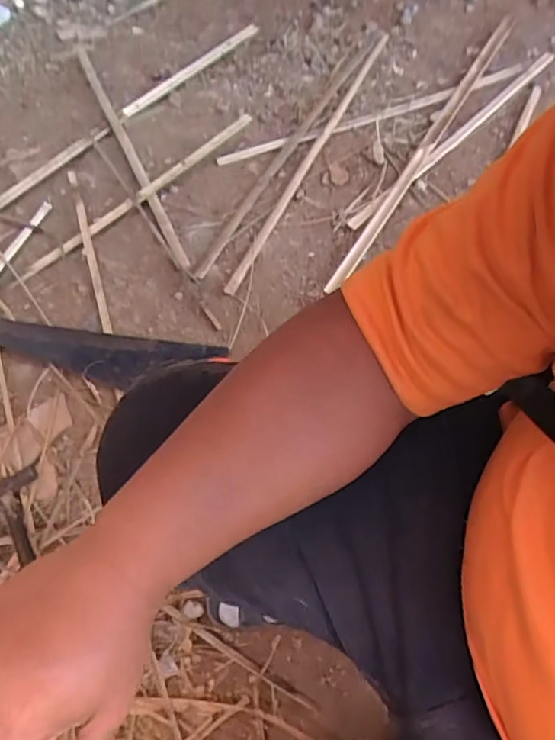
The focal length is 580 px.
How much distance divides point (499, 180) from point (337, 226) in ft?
2.38

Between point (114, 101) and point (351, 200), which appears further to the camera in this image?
point (114, 101)

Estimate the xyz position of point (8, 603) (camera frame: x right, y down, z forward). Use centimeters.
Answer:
(-14.3, 12.4, 30.7)

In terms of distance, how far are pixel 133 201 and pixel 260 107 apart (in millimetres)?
340

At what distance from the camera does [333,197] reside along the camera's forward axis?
1057 mm

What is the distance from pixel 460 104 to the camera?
1.14m

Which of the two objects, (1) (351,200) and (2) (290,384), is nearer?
(2) (290,384)

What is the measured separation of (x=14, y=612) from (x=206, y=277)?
29.83 inches

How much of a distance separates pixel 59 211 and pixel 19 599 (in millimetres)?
942

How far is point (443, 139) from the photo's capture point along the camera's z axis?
1089mm

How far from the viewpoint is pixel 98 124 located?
1.24 metres

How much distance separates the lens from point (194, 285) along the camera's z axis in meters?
1.00

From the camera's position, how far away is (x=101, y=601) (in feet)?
0.98

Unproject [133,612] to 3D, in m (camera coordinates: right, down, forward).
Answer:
(-0.076, 0.129, 0.307)

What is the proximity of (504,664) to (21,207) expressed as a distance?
3.758 feet

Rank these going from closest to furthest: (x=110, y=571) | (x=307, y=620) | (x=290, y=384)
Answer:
(x=110, y=571) → (x=290, y=384) → (x=307, y=620)

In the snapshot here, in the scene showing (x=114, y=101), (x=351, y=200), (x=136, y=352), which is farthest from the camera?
(x=114, y=101)

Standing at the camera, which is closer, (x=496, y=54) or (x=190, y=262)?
(x=190, y=262)

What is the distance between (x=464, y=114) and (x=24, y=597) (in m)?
1.13

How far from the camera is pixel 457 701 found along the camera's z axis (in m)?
0.38

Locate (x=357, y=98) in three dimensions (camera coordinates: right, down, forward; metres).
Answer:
(0.163, -0.548, 1.171)

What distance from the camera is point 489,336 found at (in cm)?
31.9

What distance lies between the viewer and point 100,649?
11.58 inches
